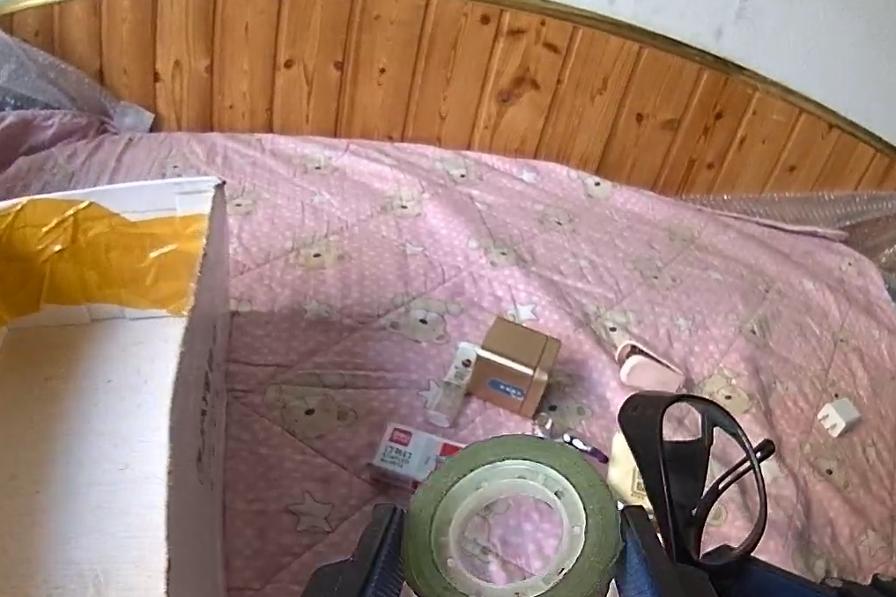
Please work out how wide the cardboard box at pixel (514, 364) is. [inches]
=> approx. 2.0 inches
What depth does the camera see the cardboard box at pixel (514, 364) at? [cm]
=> approx. 36.6 centimeters
